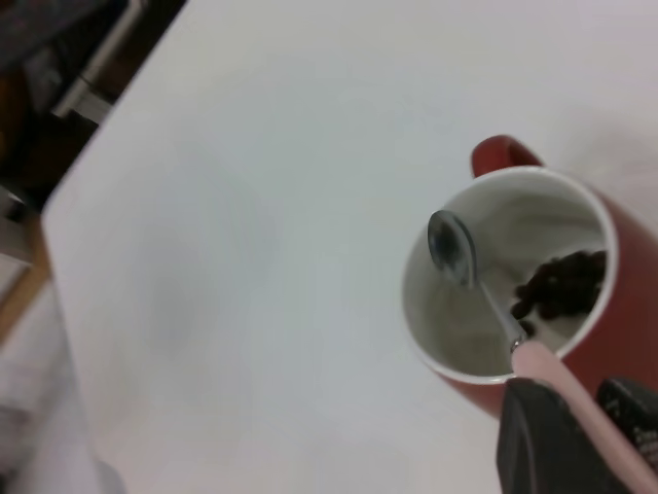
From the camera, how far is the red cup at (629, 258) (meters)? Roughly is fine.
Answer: 0.19 meters, roughly.
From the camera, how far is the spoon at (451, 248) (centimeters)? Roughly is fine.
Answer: I'd say 23 centimeters.
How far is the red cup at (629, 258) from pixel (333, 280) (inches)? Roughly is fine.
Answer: Straight line: 9 inches.
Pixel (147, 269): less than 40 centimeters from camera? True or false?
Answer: False.
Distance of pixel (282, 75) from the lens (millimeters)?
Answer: Somewhere near 524 millimeters.
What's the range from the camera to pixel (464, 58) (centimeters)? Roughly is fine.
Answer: About 38 centimeters.
